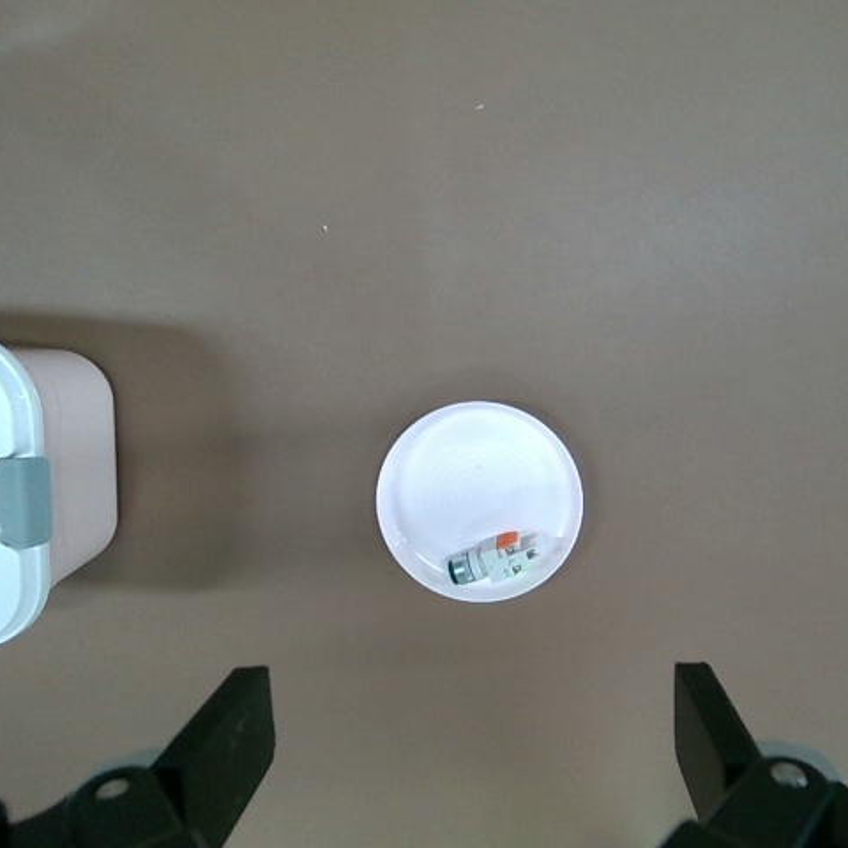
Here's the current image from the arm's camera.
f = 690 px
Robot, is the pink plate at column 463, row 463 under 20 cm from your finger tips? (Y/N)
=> N.
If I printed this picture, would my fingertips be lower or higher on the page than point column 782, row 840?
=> Higher.
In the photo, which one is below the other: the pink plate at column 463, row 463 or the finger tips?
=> The finger tips.
